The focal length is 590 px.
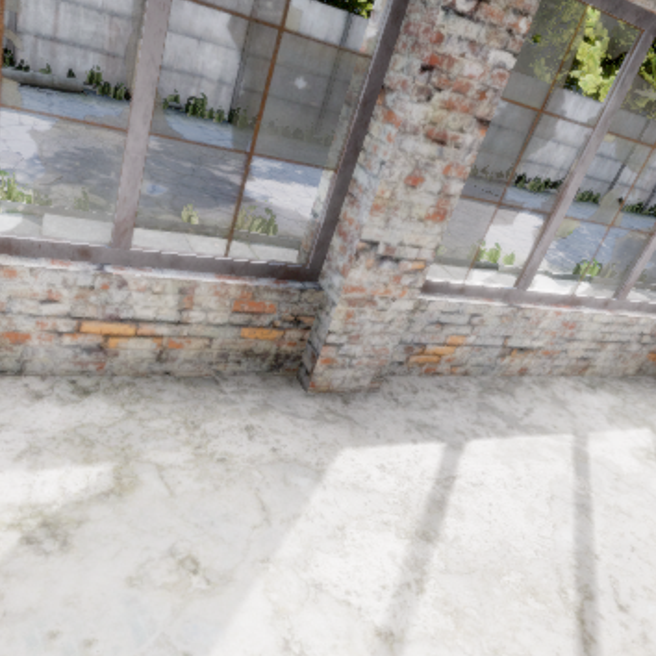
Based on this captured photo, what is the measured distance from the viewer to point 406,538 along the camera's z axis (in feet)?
10.5

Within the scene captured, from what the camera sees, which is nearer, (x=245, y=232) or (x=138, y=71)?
(x=138, y=71)

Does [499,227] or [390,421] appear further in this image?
[499,227]

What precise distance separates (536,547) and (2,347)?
3212 mm

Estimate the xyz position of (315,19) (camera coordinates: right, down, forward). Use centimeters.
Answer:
(-38, -902, 1721)

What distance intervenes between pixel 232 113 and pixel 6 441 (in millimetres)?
15469

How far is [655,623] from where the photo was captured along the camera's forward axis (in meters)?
3.22

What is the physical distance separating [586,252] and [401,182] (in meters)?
14.6

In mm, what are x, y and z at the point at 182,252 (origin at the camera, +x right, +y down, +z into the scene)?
(-875, -450, 3532)

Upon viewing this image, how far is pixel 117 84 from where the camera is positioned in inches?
600

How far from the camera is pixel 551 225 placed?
4.64m

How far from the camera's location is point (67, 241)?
321 centimetres

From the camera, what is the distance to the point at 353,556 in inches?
117

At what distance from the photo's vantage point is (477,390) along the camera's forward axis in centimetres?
490

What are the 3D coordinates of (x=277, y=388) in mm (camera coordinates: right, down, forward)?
(-353, 409, 4045)

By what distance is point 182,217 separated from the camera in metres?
9.38

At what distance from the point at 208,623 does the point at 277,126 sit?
54.6 ft

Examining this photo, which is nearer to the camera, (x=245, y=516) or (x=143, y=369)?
(x=245, y=516)

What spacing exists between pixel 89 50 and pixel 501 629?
16.8 meters

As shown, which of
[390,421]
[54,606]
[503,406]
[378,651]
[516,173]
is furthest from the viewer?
[516,173]

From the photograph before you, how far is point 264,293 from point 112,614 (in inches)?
78.6

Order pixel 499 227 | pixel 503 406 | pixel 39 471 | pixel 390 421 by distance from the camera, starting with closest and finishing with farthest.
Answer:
pixel 39 471
pixel 390 421
pixel 503 406
pixel 499 227

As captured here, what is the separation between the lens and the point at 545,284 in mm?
12383
